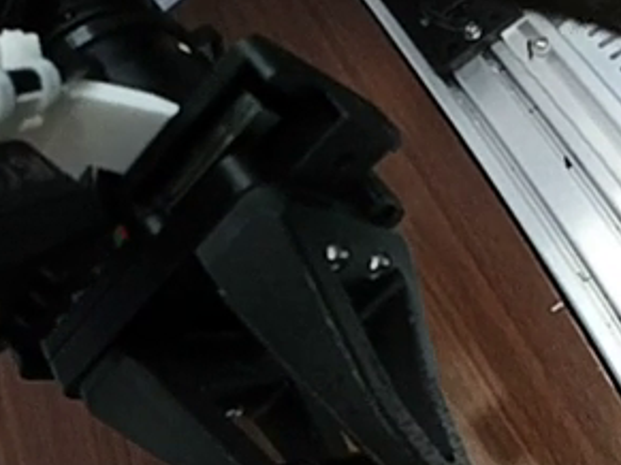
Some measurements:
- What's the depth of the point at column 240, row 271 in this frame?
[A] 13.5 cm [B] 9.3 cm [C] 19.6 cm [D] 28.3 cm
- [A] 13.5 cm
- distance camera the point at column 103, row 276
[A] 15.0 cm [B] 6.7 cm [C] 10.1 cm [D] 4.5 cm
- [A] 15.0 cm
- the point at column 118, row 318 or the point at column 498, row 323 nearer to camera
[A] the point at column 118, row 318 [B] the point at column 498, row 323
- [A] the point at column 118, row 318
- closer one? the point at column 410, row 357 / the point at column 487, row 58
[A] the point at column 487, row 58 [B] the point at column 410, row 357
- [B] the point at column 410, row 357
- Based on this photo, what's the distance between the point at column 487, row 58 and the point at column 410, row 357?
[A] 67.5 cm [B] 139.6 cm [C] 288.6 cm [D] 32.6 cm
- [D] 32.6 cm
